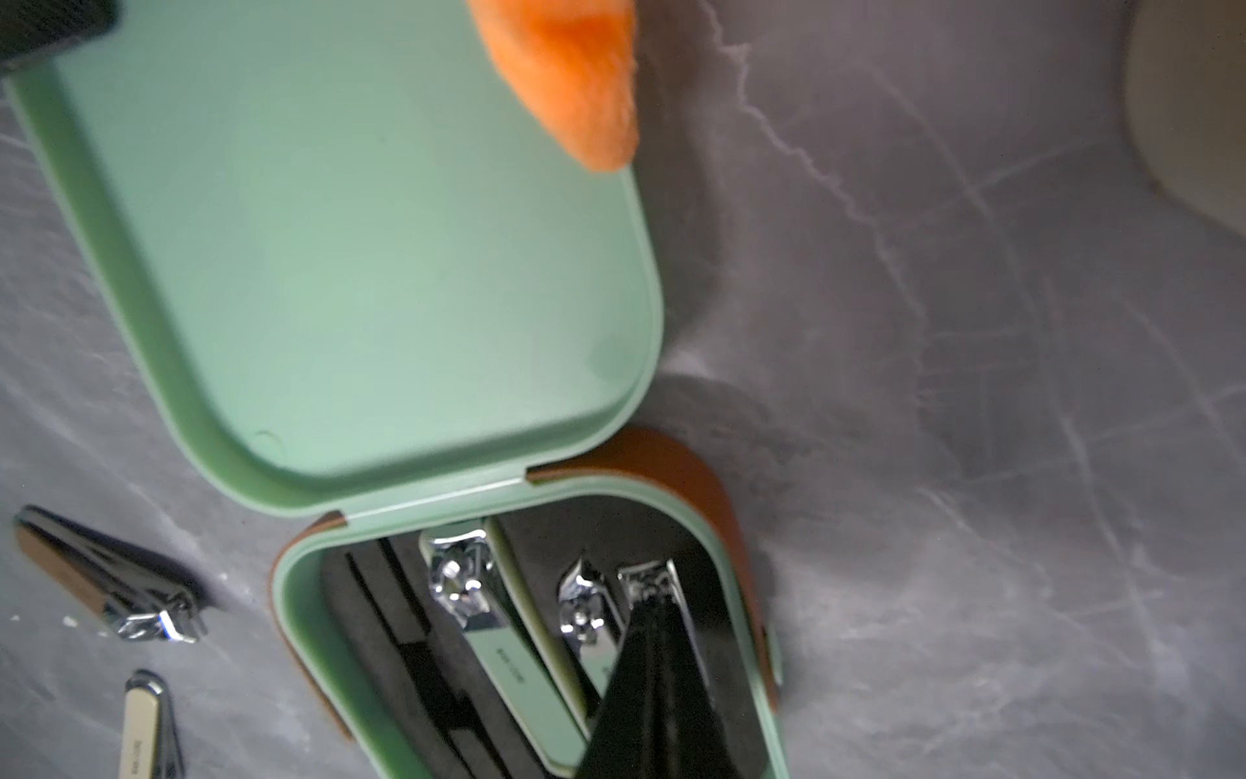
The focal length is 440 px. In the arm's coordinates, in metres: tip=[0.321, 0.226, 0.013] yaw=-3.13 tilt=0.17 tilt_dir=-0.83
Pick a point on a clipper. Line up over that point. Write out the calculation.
Clipper: at (592, 607)
Spot straight below the gripper: (636, 620)
Error right in the image ≈ -0.009 m
Error up in the image ≈ 0.005 m
Image right, in the arm's axes = (cos(yaw), sin(yaw)) = (cos(-3.13), sin(-3.13)) = (-1.000, -0.012)
Image up, in the arm's axes = (-sin(yaw), cos(yaw)) = (0.012, -1.000)
Move = error right × image right + error up × image up = -0.009 × (-1.000, -0.012) + 0.005 × (0.012, -1.000) = (0.009, -0.005) m
Target = tip + move = (0.321, 0.226) + (0.009, -0.005) = (0.330, 0.221) m
Distance to move = √(0.009² + (-0.005)²) = 0.010 m
Lined up already (within 0.02 m)? 0.010 < 0.02, so yes
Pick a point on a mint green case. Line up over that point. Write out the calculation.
Mint green case: at (297, 607)
Spot straight below the gripper: (636, 620)
Error right in the image ≈ -0.076 m
Error up in the image ≈ 0.002 m
Image right, in the arm's axes = (cos(yaw), sin(yaw)) = (cos(-3.13), sin(-3.13)) = (-1.000, -0.012)
Image up, in the arm's axes = (-sin(yaw), cos(yaw)) = (0.012, -1.000)
Move = error right × image right + error up × image up = -0.076 × (-1.000, -0.012) + 0.002 × (0.012, -1.000) = (0.076, -0.001) m
Target = tip + move = (0.321, 0.226) + (0.076, -0.001) = (0.397, 0.225) m
Distance to move = √(0.076² + (-0.001)²) = 0.076 m
Lined up already (within 0.02 m)? 0.076 ≥ 0.02, so no
